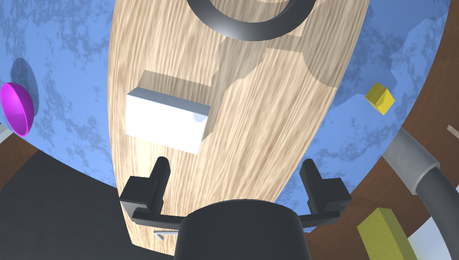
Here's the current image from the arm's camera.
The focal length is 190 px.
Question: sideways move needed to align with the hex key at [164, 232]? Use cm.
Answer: left: 13.0 cm

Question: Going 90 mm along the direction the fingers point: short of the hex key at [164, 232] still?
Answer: no

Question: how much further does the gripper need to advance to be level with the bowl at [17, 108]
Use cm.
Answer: 6.4 cm

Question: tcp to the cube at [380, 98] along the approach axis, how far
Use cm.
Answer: 3.7 cm

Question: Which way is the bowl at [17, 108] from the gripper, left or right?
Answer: left

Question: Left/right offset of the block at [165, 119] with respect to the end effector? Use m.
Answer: left: 0.065 m

